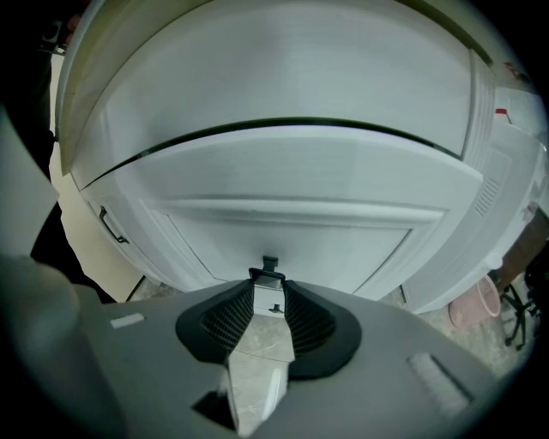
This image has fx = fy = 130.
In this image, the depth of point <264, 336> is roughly 0.447 m.
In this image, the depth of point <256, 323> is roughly 0.493 m.
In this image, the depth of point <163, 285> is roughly 0.616 m.
